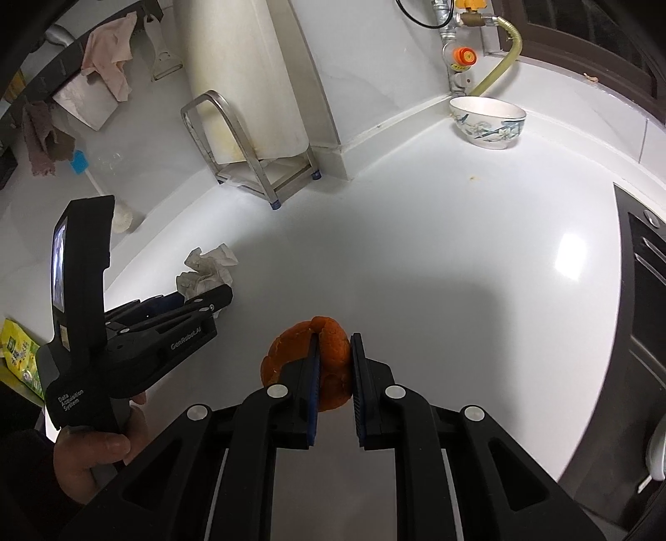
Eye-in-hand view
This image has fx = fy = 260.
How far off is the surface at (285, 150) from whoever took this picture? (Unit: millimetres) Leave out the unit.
209
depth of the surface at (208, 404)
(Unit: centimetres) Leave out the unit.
16.9
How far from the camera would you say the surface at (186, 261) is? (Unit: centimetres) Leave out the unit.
20.6
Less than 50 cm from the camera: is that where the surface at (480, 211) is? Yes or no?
Yes.
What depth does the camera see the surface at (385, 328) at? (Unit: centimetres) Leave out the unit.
17.3
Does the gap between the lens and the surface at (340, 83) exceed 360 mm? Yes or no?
No.
